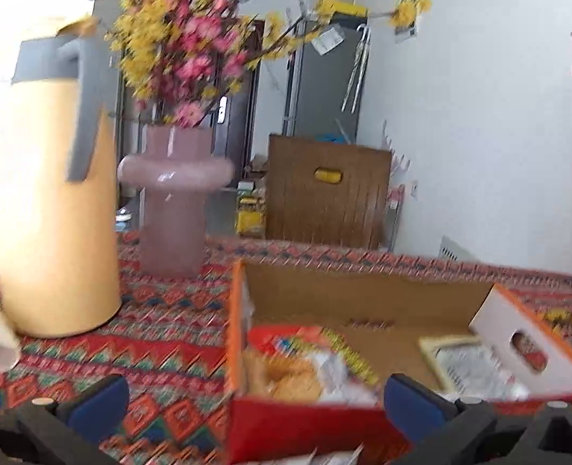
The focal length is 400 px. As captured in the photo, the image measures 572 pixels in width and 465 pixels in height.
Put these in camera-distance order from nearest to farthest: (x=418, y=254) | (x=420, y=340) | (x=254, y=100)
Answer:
(x=420, y=340), (x=418, y=254), (x=254, y=100)

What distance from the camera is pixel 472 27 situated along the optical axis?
1.440 m

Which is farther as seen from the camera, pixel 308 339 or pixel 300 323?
pixel 300 323

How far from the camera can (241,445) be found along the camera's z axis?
0.220 meters

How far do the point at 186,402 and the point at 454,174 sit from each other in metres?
1.622

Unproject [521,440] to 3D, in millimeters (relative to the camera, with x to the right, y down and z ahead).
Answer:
(52, 43, 67)

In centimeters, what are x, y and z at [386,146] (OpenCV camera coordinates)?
(64.3, -55.7, 247.7)

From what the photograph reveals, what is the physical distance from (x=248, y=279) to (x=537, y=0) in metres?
1.380

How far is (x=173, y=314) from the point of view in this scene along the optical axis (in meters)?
0.421

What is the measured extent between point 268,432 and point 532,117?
1325 millimetres

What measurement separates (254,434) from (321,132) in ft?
9.989

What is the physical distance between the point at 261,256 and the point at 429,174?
1.472m

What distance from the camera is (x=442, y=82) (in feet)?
5.744

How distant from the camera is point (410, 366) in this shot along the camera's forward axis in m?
0.382

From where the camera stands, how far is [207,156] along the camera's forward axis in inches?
19.85

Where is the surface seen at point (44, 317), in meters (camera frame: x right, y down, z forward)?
(-0.233, 0.078, 0.330)

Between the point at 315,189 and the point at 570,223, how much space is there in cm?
79.1

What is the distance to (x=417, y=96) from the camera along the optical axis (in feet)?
6.639

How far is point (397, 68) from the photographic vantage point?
2327 mm

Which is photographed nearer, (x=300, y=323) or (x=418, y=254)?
(x=300, y=323)

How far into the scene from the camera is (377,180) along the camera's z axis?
1263 millimetres

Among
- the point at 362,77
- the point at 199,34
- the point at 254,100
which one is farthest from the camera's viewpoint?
the point at 254,100

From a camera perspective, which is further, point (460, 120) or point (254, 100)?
point (254, 100)
